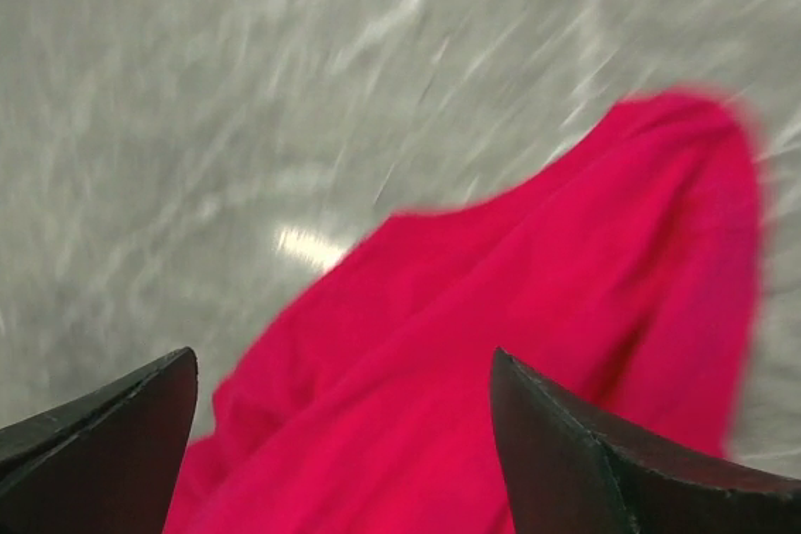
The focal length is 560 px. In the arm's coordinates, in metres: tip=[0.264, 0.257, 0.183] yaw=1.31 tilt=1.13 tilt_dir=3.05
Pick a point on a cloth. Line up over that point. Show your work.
Cloth: pixel (341, 510)
Where the gripper would land: (452, 396)
Offset right in the image: about -0.060 m
Offset up in the image: about -0.061 m
Image right, in the arm's axes = (cos(yaw), sin(yaw)) = (cos(1.31), sin(1.31)) = (0.258, 0.966)
Image up, in the arm's axes = (-sin(yaw), cos(yaw)) = (-0.966, 0.258)
Move = offset right * image right + offset up * image up = -0.060 * (0.258, 0.966) + (-0.061) * (-0.966, 0.258) = (0.043, -0.074) m
Goal = tip + move = (0.264, 0.257) + (0.043, -0.074) = (0.307, 0.183) m
Distance to move = sqrt(0.043^2 + (-0.074)^2) = 0.086 m
Lined up before moving (within 0.02 m)? 0.086 >= 0.02, so no
